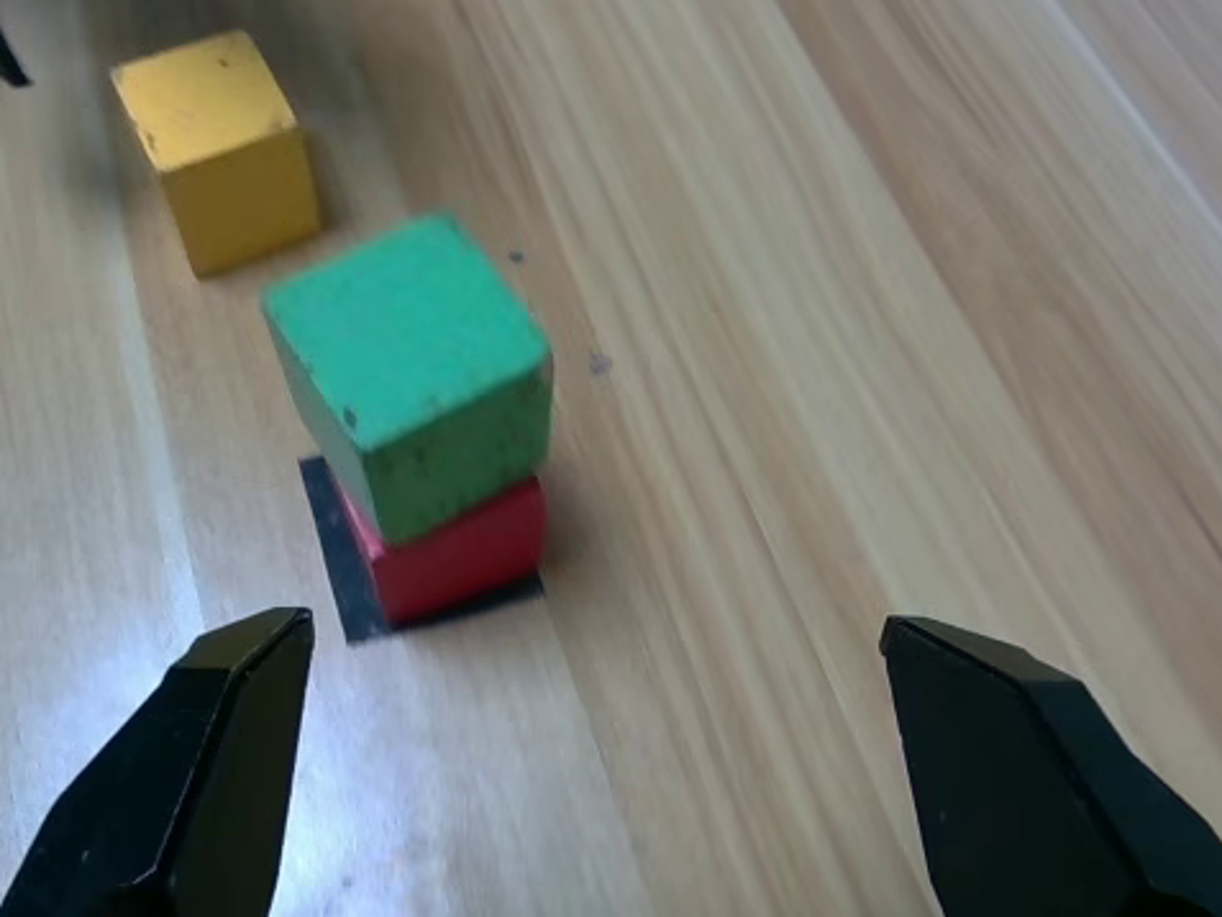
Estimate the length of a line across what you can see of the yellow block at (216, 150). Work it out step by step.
Physical size ~ 3.7 cm
Endpoints: (159, 175), (293, 118)
Size in pixels = sqrt((293 - 159)**2 + (175 - 118)**2) = 146 px
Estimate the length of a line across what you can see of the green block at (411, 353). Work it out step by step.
Physical size ~ 5.3 cm
Endpoints: (354, 249), (488, 494)
Size in pixels = sqrt((488 - 354)**2 + (494 - 249)**2) = 279 px
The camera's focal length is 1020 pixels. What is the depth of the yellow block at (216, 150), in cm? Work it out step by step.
Distance = focal length * physical size / size in pixels = 1020 * 3.7 / 146 = 25.8 cm
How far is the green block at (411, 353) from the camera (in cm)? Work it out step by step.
Distance = focal length * physical size / size in pixels = 1020 * 5.3 / 279 = 19.4 cm
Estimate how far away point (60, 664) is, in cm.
23.9
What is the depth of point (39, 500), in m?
0.258
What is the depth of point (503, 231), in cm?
29.6
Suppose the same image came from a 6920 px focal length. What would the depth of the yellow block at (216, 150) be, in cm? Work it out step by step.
Distance = focal length * physical size / size in pixels = 6920 * 3.7 / 146 = 175.4 cm
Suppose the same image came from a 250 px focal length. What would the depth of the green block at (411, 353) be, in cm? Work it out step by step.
Distance = focal length * physical size / size in pixels = 250 * 5.3 / 279 = 4.7 cm
